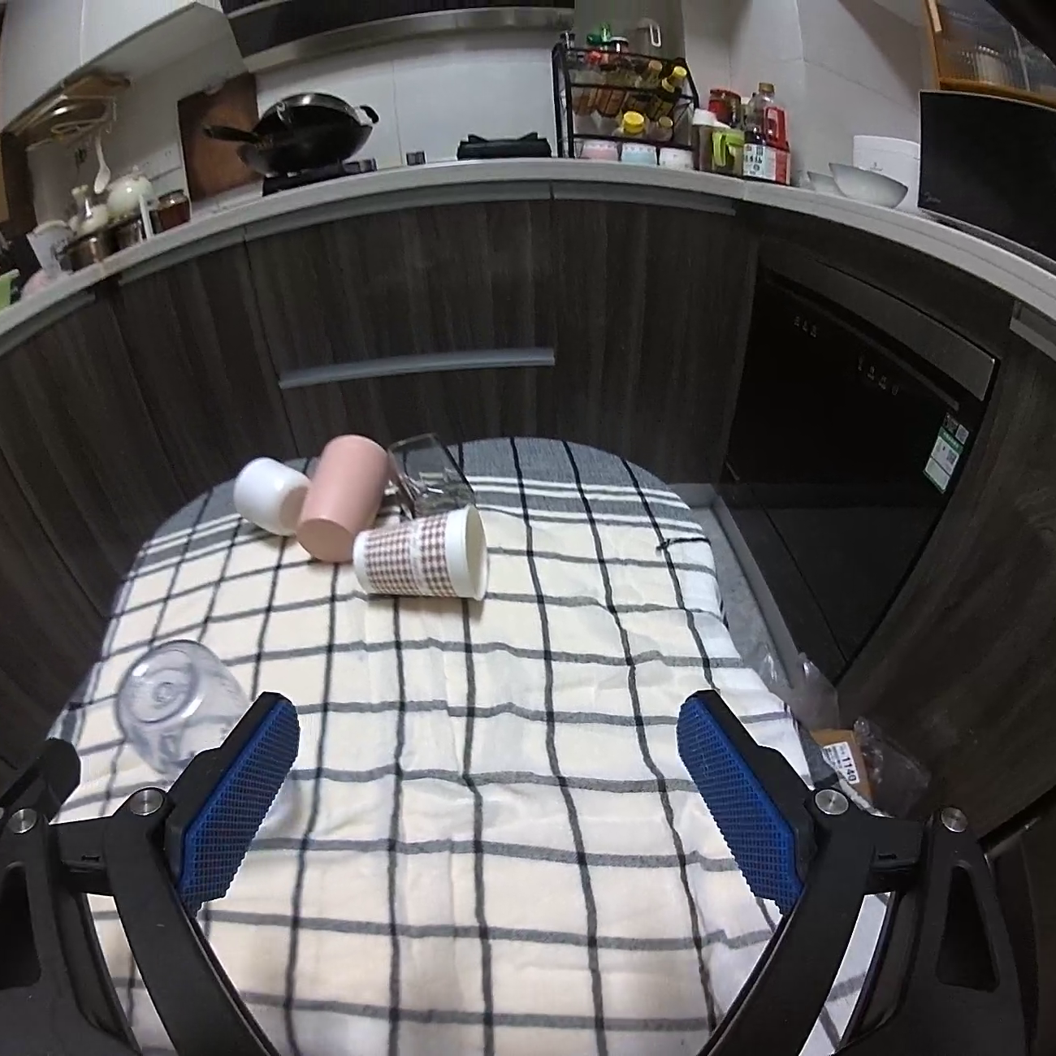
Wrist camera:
Calculate the distance from the pink cup seen at (351, 474) to the cloth seen at (486, 855).
Approximately 329mm
Depth estimate for the pink cup seen at (351, 474), please.
Approximately 433mm
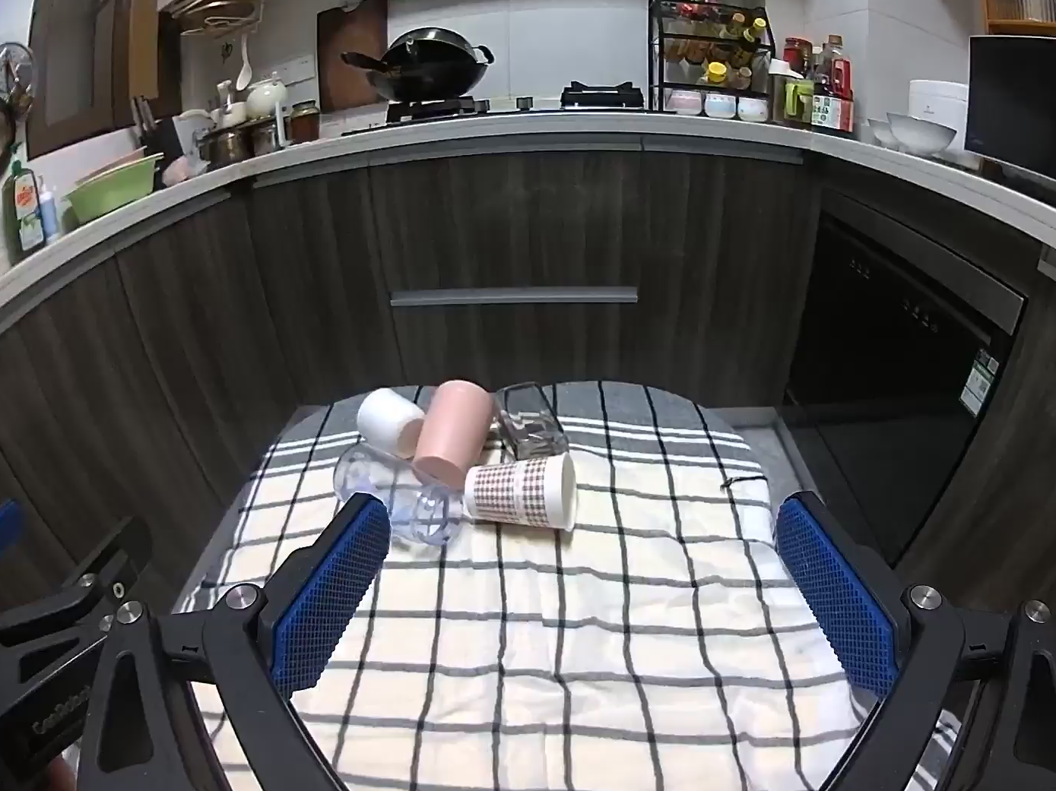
Calculate the distance from the plaid cloth seen at (632, 669) to the pink cup seen at (446, 452).
Approximately 263mm
Depth estimate for the white cup seen at (387, 422), please.
Approximately 475mm
